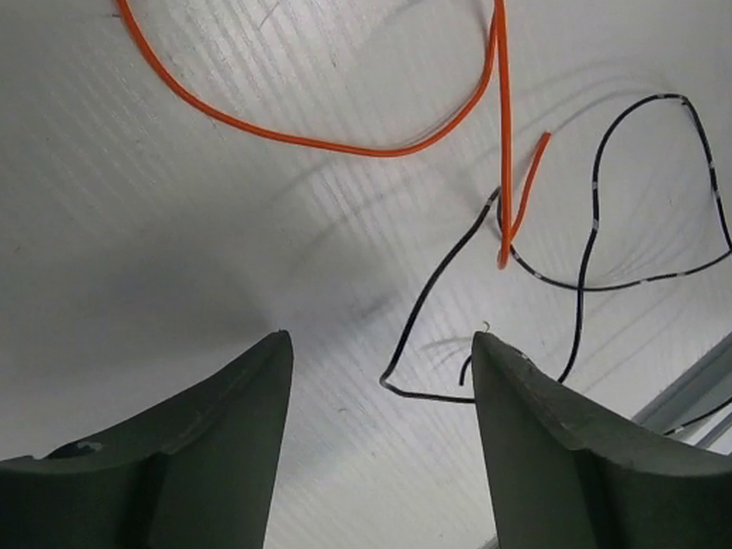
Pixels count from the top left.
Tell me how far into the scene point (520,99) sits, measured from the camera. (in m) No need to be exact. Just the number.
0.17

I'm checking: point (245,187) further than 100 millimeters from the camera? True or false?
true

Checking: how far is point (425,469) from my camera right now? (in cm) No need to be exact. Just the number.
20

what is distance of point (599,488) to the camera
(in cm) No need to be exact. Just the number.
6

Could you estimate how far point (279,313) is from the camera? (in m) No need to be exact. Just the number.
0.16

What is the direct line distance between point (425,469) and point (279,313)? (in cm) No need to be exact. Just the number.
9

